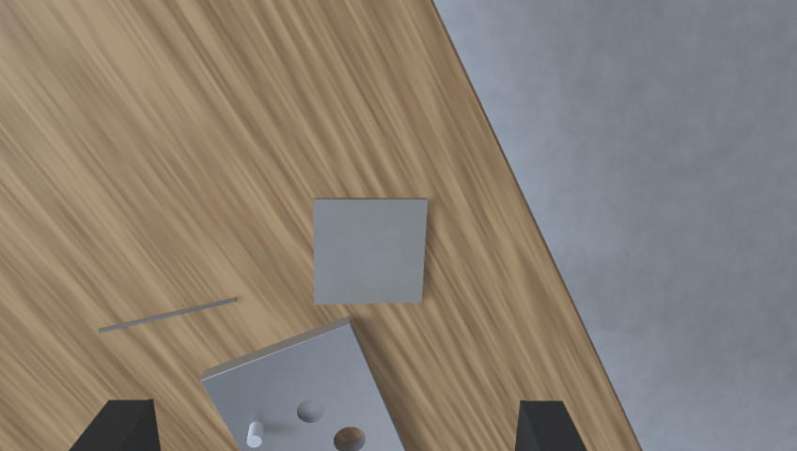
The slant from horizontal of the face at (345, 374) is 0°.
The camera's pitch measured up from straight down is 20°.
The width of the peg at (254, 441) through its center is 1 centimetre.
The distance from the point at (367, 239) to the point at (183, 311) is 12 centimetres.
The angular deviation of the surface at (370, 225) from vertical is 90°.
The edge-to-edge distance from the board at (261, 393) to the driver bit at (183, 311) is 4 centimetres.
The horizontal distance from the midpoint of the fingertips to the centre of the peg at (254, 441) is 15 centimetres.
